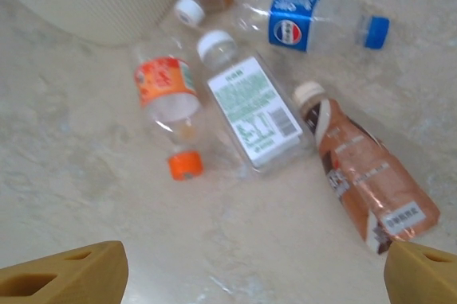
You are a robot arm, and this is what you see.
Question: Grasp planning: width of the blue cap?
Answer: 1.8 centimeters

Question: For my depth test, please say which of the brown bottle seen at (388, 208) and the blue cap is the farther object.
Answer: the blue cap

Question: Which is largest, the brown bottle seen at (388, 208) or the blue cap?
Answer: the brown bottle

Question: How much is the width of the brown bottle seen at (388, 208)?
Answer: 5.2 centimeters

